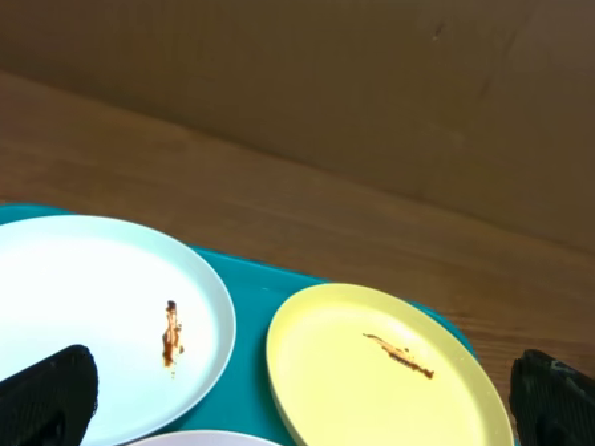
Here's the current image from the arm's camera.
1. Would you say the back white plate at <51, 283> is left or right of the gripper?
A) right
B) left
B
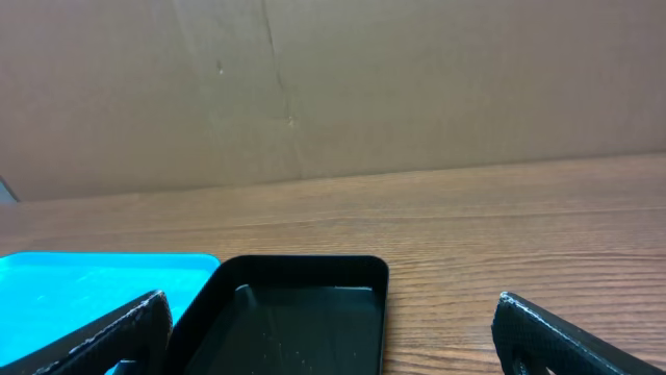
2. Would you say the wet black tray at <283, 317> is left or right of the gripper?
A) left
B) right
A
